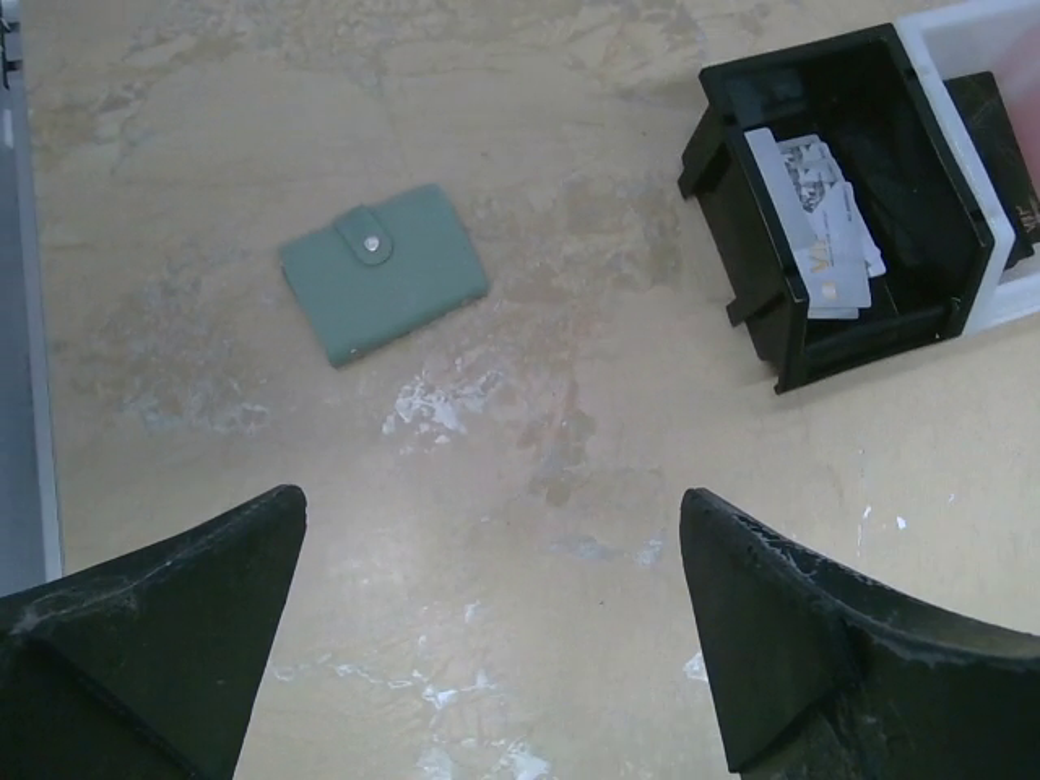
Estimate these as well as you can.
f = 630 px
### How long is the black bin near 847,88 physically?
Looks like 18.3 cm.

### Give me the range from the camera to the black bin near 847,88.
I'd say 38.8 cm.

